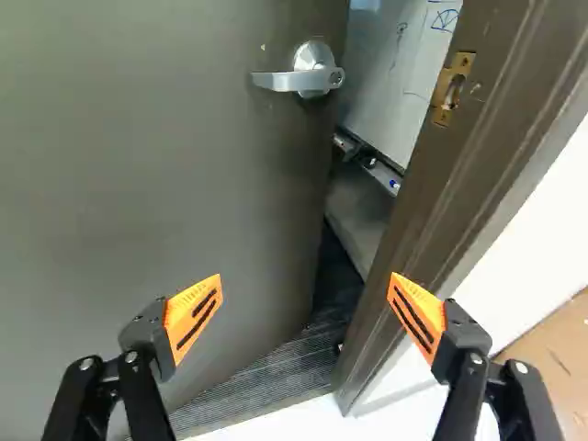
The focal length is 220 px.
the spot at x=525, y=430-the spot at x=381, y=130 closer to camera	The spot at x=525, y=430
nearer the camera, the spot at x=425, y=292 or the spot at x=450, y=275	The spot at x=425, y=292
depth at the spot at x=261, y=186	46.6 cm
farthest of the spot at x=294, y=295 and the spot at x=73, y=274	The spot at x=294, y=295
